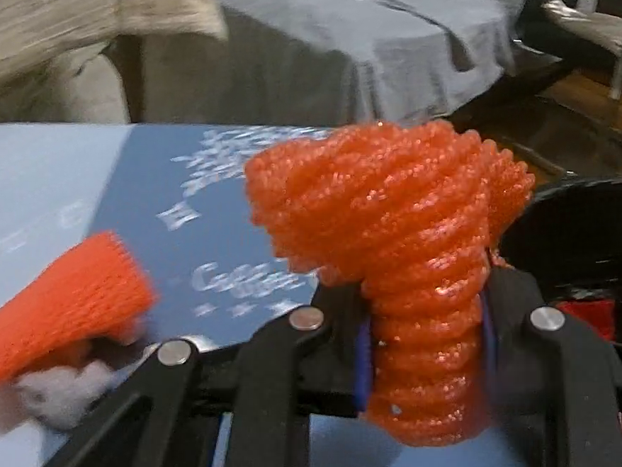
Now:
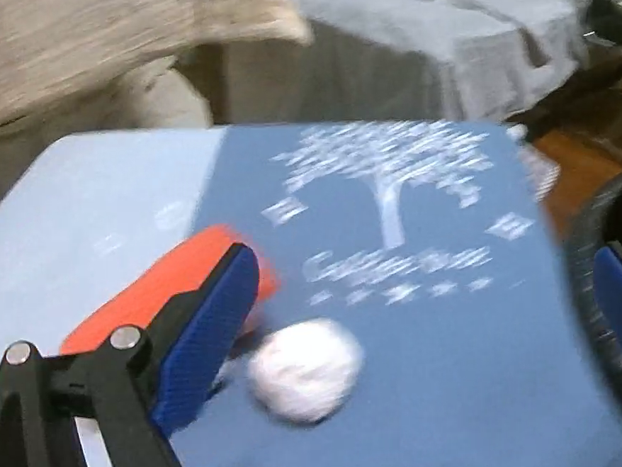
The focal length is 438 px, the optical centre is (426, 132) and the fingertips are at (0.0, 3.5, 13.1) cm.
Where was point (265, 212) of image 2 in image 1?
[160, 216]
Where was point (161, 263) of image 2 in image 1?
[56, 266]
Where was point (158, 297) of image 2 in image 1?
[47, 302]
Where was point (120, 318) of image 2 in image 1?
[14, 321]
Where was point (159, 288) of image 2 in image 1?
[49, 292]
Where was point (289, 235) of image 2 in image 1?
[178, 243]
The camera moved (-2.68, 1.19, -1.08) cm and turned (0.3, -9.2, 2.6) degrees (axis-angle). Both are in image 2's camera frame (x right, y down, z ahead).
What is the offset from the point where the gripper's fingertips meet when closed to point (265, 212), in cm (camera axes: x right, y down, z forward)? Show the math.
Same point in image 1: (160, 216)
Lens distortion: too large to triangulate
Depth ≈ 34.7 cm
Right of the camera ≈ -13.6 cm
Down from the camera ≈ 6.8 cm
Offset = (right, down, depth) - fingertips = (-13.6, 6.8, 34.7) - (0.0, 3.5, 13.1) = (-13.6, 3.3, 21.6) cm
Between the fingers? no
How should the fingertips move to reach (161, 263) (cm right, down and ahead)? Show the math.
Same point in image 1: (56, 266)
Lens distortion: too large to triangulate
Depth ≈ 22.5 cm
Right of the camera ≈ -16.3 cm
Down from the camera ≈ 8.1 cm
Offset = (right, down, depth) - fingertips = (-16.3, 8.1, 22.5) - (0.0, 3.5, 13.1) = (-16.3, 4.6, 9.4) cm
Between the fingers? no
